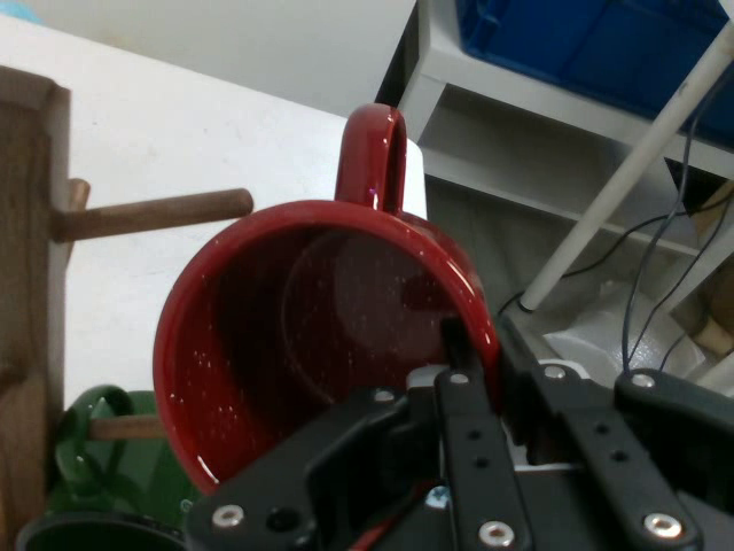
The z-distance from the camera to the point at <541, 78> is 116.8 centimeters.
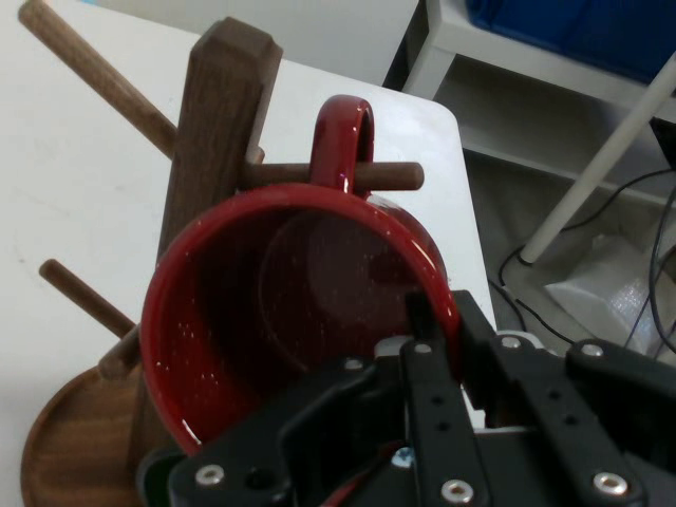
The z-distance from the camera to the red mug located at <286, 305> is 25.0 centimeters.
